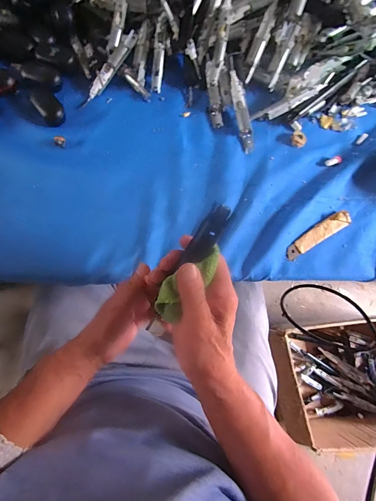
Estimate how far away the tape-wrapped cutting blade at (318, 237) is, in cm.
39.9
